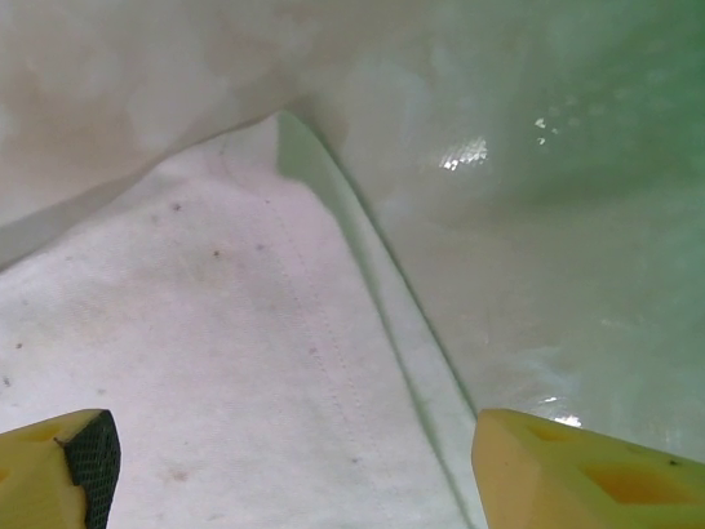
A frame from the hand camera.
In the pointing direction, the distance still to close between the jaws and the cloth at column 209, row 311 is 5 centimetres.
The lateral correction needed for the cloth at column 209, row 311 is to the left.
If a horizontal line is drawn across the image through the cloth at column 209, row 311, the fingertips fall below it.
